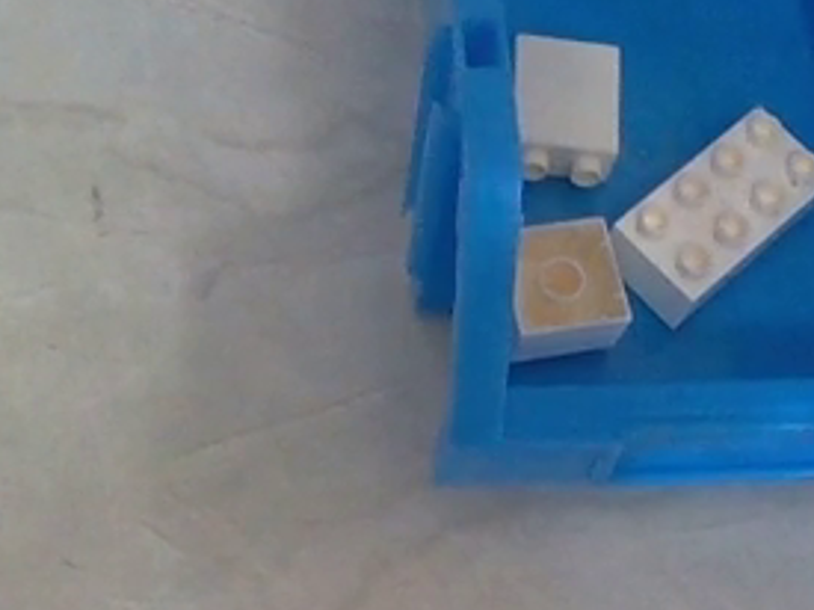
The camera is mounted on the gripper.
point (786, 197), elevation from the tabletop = 2.2 cm
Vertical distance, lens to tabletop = 30.3 cm
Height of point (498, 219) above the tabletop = 10.3 cm
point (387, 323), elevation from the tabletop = 0.0 cm
